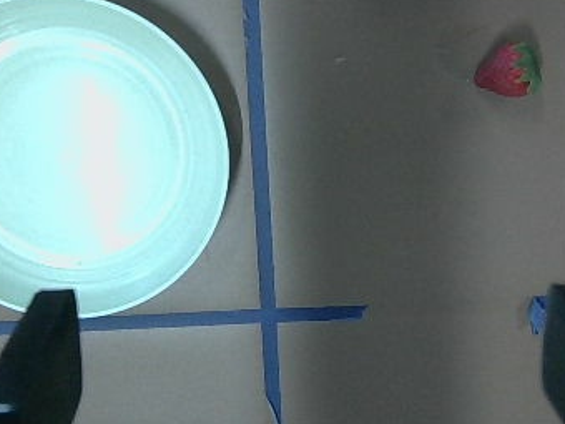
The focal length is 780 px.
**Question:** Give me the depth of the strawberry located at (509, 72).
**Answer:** 16.8 inches

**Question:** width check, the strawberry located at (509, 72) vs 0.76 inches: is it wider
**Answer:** yes

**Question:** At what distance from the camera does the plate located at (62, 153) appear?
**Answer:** 18.5 inches

